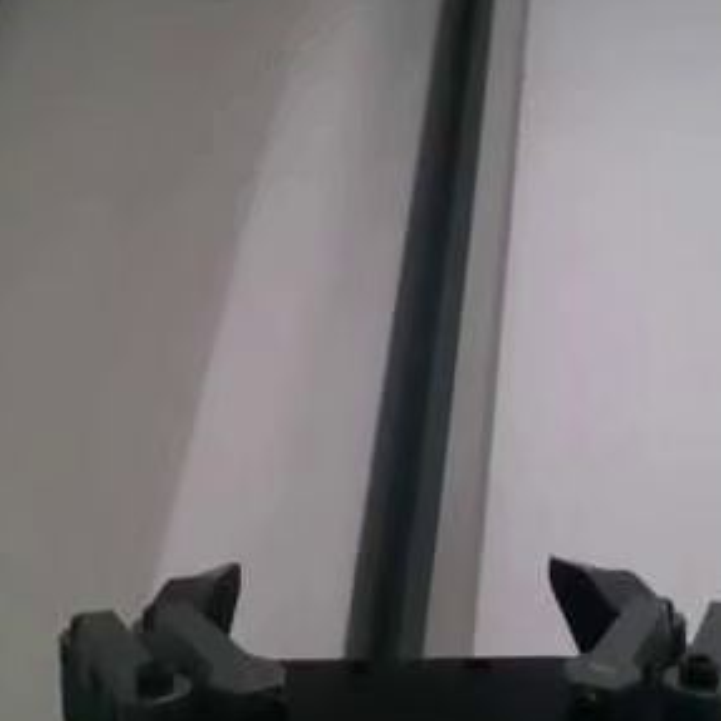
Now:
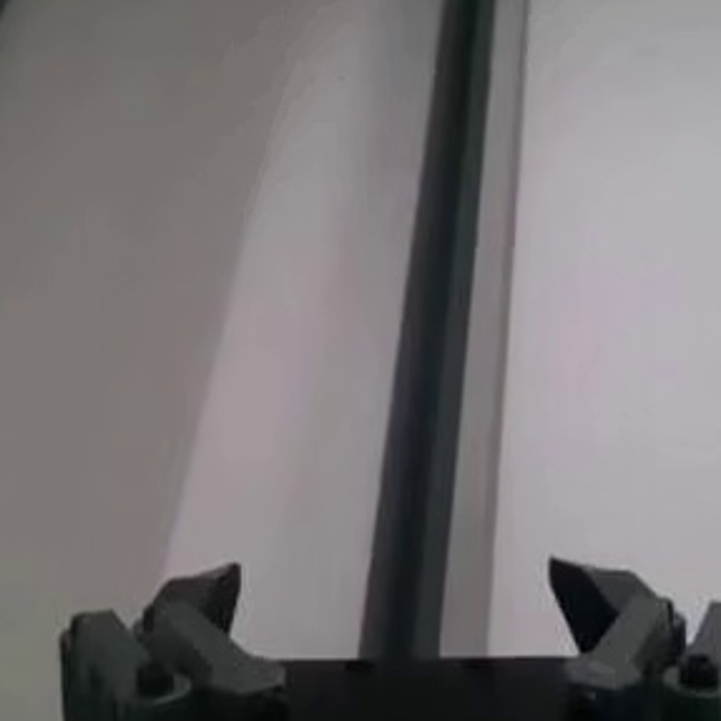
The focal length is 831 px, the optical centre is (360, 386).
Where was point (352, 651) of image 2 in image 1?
[339, 651]
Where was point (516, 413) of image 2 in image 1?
[508, 409]
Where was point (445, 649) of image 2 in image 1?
[430, 649]
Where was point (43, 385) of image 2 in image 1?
[36, 374]
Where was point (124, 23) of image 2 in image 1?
[122, 9]
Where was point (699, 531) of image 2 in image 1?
[689, 531]
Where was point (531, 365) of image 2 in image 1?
[524, 362]
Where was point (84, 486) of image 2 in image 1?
[74, 475]
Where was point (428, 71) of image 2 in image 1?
[427, 63]
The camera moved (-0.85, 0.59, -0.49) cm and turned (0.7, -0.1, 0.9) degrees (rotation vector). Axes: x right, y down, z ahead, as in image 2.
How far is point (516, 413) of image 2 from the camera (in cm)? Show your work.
In image 1: (508, 409)
Lens distortion: small
Without the rotation = (508, 409) rotated by (-0.7, 0.1, -0.9) degrees = (510, 417)
Shift in x = 510 - 516 = -6 px, too small to triangulate
Depth ≈ 114.1 cm
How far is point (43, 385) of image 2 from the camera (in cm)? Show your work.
In image 1: (36, 374)
Lens distortion: small
Without the rotation = (36, 374) rotated by (-0.7, 0.1, -0.9) degrees = (38, 389)
Shift in x = 38 - 43 = -5 px, too small to triangulate
Depth ≈ 139.0 cm
